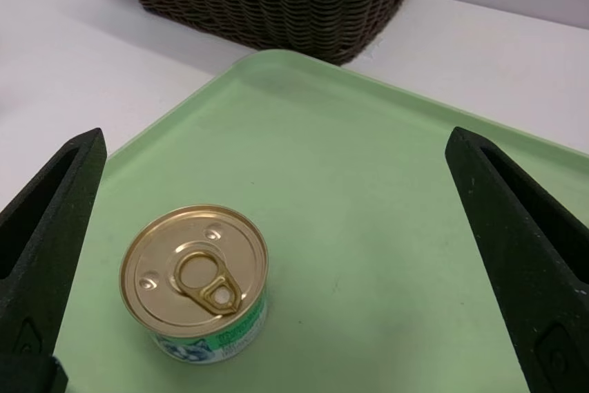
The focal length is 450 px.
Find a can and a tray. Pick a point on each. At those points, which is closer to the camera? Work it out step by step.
Can: at (196, 257), depth ~ 20.5 cm
Tray: at (297, 144), depth ~ 29.6 cm
Depths: 20.5 < 29.6
Closer to the camera: can
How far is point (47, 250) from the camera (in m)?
0.080
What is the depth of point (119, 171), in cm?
29.6
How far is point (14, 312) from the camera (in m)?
0.068
